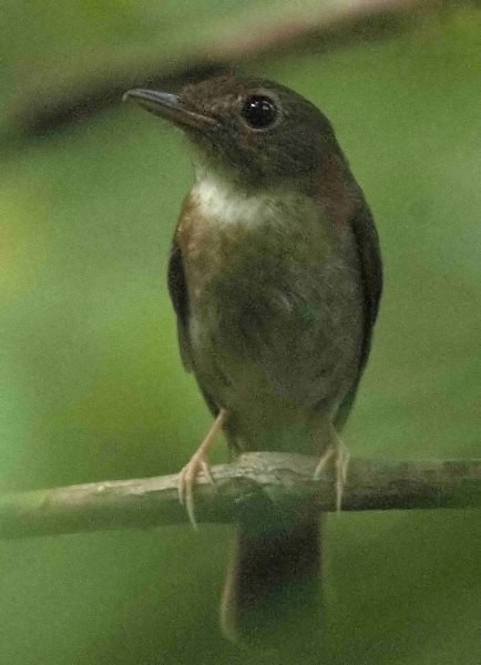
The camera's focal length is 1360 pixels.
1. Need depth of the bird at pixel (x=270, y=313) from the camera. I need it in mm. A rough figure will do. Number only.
282
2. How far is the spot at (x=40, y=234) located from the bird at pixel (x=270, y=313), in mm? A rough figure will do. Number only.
109
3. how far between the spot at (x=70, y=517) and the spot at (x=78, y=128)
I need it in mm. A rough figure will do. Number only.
49
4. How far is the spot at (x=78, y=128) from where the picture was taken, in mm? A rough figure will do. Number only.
172
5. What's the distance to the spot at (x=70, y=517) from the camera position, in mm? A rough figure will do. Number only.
168
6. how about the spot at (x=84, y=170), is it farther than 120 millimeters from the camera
yes
